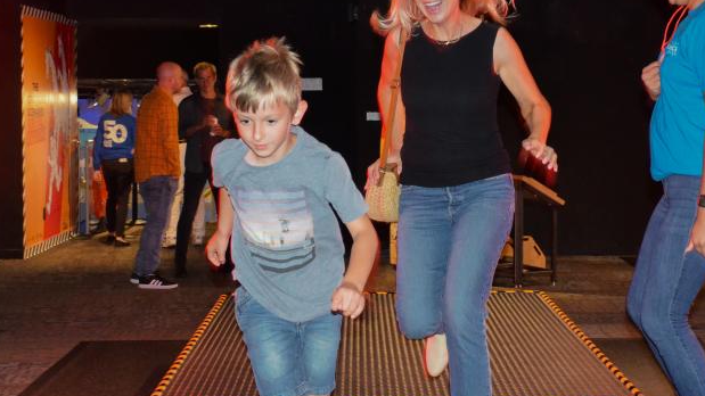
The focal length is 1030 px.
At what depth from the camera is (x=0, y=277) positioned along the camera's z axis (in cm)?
1033

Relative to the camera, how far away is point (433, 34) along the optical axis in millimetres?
3859

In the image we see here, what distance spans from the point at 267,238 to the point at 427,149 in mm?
766

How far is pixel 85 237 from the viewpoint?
43.9 ft

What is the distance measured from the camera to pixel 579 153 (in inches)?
454

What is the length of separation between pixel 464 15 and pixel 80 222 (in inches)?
410

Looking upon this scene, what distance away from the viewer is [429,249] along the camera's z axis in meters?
3.80

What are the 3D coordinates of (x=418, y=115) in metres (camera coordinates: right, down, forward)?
(0.25, -0.31, 3.81)

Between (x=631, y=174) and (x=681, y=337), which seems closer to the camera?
(x=681, y=337)

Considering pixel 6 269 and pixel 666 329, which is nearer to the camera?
pixel 666 329

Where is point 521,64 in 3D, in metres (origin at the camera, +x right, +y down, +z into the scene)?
(0.63, -0.50, 3.81)

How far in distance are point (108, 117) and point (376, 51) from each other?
3.18 meters

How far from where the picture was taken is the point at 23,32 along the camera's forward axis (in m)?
11.4

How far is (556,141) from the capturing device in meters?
11.6

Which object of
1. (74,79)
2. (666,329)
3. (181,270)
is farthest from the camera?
(74,79)

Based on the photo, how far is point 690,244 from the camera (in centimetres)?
355

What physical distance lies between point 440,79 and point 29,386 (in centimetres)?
367

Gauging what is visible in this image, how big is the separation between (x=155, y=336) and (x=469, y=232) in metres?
4.38

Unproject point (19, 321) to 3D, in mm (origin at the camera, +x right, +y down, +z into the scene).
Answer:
(-2573, 954, 8180)

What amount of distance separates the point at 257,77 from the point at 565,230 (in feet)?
28.9

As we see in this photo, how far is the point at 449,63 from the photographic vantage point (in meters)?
3.76

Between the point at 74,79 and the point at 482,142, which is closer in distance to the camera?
the point at 482,142

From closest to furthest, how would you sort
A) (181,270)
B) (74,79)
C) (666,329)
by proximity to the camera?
(666,329)
(181,270)
(74,79)
